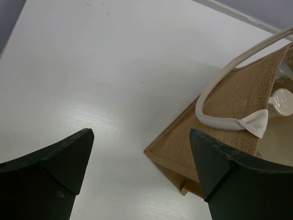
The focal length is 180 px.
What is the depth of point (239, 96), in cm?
24.6
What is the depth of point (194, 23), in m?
0.50
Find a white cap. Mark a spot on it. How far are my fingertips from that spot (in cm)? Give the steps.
Where the fingertips would meet: pixel (140, 132), depth ≈ 14.9 cm
White cap: pixel (281, 99), depth ≈ 29.6 cm
Forward = object depth - fingertip depth = 29.6 - 14.9 = 14.7 cm
Right of the fingertips ≈ 23.0 cm
Down from the fingertips ≈ -3.9 cm
Total distance = √(forward² + right² + down²) = √(14.7² + 23.0² + (-3.9)²) = 27.6 cm
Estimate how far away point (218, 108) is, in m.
0.27
